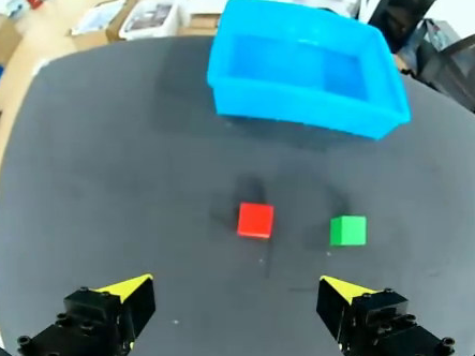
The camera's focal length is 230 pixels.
If this photo were mirrored left-to-right, would the red cube near x=255, y=217 then appear to the right of the green cube near x=349, y=228?
yes
If the two objects switched spots, which would shift right in the camera's view, the red cube near x=255, y=217 or the green cube near x=349, y=228?
the red cube
